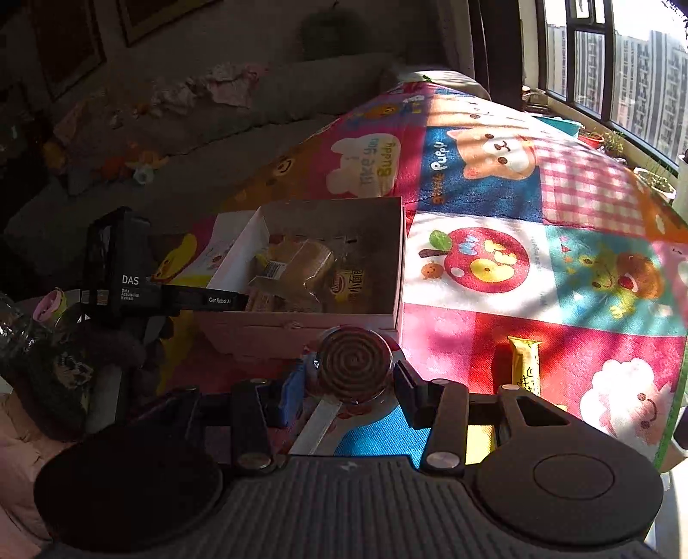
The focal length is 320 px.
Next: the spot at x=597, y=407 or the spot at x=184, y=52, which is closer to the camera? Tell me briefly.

The spot at x=597, y=407.

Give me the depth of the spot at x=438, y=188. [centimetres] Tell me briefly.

47.2cm, roughly.

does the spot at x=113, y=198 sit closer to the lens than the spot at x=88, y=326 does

No

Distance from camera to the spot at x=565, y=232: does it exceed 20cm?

Yes

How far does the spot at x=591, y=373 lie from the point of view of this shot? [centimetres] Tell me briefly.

I'd estimate 23.9cm.

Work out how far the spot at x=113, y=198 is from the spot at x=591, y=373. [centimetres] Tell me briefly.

About 171.8cm apart.

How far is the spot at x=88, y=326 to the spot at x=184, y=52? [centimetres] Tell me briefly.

Around 182.8cm.

